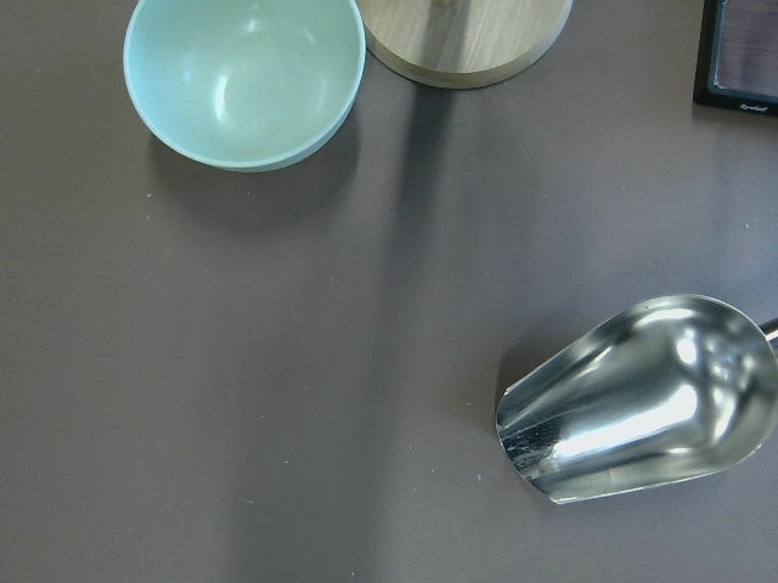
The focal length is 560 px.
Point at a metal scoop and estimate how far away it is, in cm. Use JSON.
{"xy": [660, 397], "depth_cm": 30.9}
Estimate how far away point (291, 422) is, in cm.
34.0
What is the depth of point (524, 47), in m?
0.35
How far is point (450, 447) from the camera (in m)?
0.34
